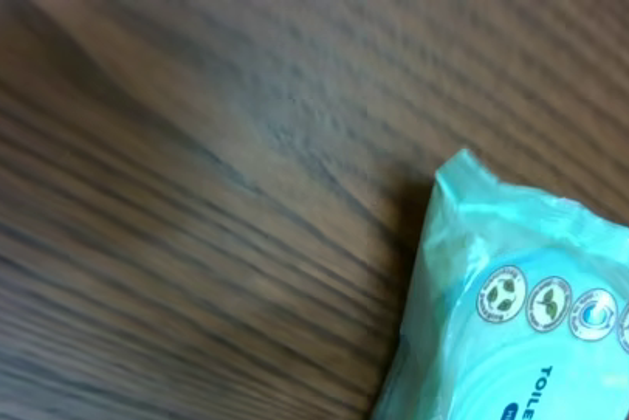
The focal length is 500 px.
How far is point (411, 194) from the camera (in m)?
0.14
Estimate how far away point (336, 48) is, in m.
0.12
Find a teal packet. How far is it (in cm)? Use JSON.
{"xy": [516, 364], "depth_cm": 12.4}
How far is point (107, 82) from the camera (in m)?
0.10
